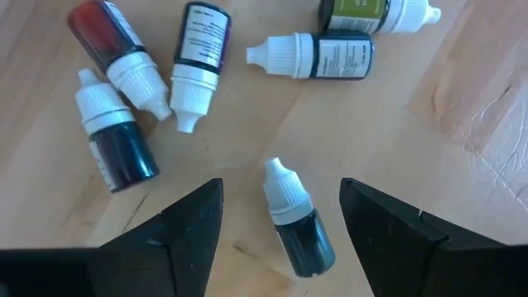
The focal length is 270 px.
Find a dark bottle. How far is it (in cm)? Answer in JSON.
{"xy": [127, 165], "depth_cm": 10.0}
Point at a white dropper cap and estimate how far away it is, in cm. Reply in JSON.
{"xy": [105, 111], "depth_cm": 9.9}
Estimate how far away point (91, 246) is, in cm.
11.8
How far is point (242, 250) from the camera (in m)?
0.12
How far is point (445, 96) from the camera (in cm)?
12.3
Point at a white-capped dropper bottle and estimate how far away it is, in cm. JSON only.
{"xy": [298, 222], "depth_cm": 10.5}
